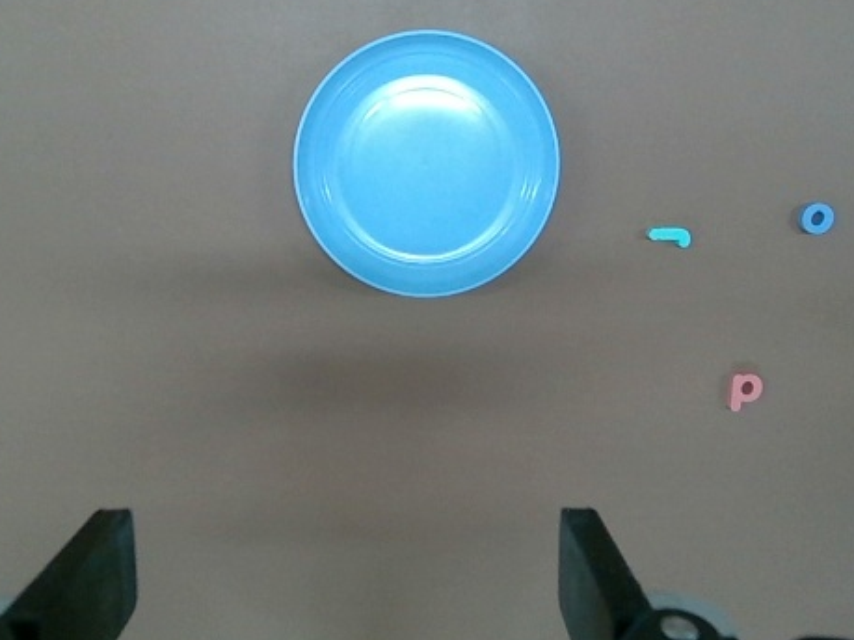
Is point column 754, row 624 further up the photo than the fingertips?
no
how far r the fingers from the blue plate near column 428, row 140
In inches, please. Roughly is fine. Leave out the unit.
16
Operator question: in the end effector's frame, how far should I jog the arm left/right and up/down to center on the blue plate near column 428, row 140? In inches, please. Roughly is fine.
right 1, up 4
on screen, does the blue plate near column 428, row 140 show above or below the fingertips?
above
